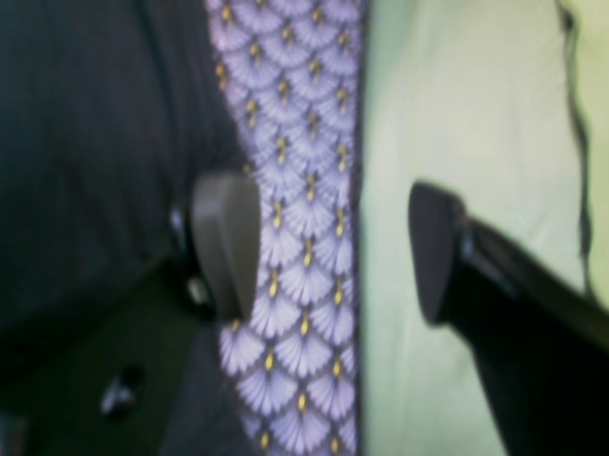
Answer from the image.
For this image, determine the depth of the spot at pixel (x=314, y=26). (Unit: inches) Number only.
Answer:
9.1
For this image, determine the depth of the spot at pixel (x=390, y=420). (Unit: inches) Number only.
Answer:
7.7
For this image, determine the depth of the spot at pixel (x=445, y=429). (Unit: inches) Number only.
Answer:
8.1
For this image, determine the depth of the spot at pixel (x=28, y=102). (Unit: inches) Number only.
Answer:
7.3
